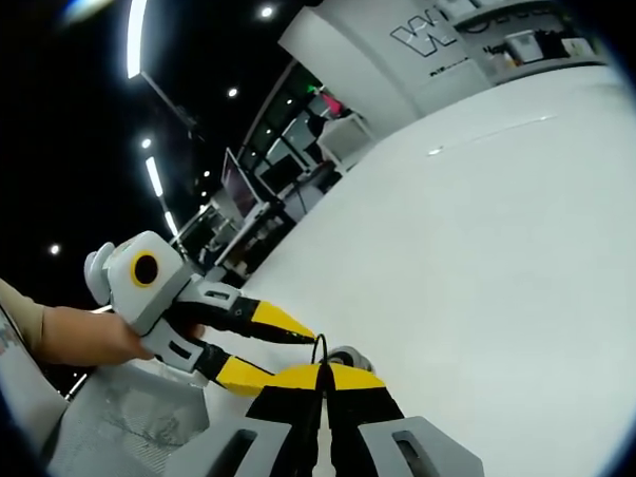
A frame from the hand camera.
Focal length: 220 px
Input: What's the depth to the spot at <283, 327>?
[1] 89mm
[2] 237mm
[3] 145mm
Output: 3
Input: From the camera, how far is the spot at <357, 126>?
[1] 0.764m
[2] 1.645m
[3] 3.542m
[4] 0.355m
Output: 2
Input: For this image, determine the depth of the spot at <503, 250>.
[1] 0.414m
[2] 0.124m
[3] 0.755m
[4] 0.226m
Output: 2
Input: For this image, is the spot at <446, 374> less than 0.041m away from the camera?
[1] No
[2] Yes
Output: 1
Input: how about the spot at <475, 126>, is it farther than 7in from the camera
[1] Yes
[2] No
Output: 1
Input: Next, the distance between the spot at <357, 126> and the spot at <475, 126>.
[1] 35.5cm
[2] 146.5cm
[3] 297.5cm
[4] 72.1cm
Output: 2
